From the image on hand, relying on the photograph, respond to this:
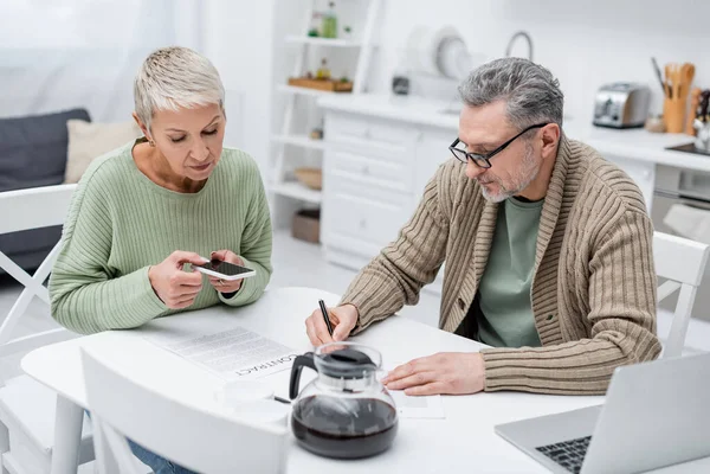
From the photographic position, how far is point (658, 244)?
6.79 feet

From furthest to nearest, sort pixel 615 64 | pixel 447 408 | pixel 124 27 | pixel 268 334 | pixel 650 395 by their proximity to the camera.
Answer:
pixel 124 27
pixel 615 64
pixel 268 334
pixel 447 408
pixel 650 395

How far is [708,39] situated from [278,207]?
8.50 ft

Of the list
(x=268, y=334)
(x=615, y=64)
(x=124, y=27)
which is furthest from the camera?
(x=124, y=27)

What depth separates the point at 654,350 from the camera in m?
1.66

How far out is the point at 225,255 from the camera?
1850 millimetres

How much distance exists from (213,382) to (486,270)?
2.39 feet

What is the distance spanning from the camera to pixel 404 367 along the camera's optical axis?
62.2 inches

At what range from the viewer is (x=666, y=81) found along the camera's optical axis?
3850 mm

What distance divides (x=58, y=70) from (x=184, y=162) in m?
3.34

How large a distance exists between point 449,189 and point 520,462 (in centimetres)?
83

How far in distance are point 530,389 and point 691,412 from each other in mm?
323

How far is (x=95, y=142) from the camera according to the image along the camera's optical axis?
178 inches

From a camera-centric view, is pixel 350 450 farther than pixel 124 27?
No

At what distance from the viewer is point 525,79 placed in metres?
1.79

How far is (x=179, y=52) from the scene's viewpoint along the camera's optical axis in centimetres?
186

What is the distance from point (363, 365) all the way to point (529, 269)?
77 cm

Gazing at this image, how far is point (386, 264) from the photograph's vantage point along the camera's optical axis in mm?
2049

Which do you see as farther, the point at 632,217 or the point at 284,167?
the point at 284,167

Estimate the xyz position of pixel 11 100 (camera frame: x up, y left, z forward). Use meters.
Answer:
(0.72, 1.80, 4.72)

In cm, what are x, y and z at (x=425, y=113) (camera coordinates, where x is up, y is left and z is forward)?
(58, -33, 420)

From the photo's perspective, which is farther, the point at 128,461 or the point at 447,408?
the point at 447,408

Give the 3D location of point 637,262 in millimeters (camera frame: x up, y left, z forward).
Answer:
(-48, -531, 1694)
